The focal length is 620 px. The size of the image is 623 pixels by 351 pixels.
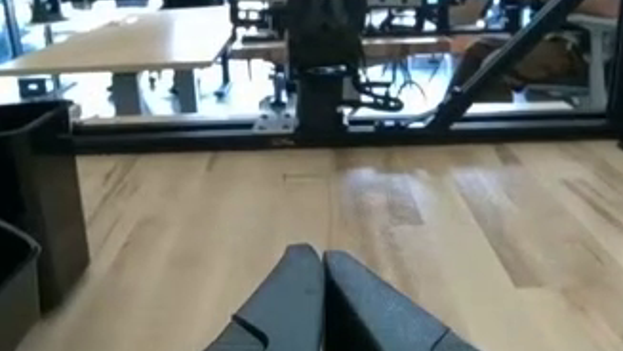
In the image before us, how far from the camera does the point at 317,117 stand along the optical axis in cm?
75.7

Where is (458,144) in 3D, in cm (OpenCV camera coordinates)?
(17.1, -3.7, 74.2)

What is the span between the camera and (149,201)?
60.7 centimetres

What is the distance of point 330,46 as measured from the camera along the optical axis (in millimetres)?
708

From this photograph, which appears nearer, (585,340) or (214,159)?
(585,340)

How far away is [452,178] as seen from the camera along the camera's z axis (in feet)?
2.10

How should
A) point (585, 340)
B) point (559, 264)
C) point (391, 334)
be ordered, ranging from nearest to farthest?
point (391, 334) < point (585, 340) < point (559, 264)

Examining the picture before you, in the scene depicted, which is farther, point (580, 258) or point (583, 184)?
point (583, 184)

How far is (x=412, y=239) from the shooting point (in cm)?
52.5

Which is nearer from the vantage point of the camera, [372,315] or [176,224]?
[372,315]

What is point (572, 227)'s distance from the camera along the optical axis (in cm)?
53.8

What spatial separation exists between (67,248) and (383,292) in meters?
0.41

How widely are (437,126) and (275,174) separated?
209mm

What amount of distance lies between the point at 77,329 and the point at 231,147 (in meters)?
0.38

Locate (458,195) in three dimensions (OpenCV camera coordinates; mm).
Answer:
(139, 19, 604)

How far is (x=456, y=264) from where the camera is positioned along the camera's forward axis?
48.7 centimetres

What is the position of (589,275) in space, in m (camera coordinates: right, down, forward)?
(0.200, 0.072, 0.462)

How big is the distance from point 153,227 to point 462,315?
28.0 centimetres

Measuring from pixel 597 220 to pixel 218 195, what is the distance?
0.35 metres

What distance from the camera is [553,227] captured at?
21.21 inches

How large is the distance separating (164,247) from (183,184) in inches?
5.55

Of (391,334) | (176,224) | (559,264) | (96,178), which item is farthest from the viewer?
(96,178)

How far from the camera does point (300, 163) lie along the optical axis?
2.279ft
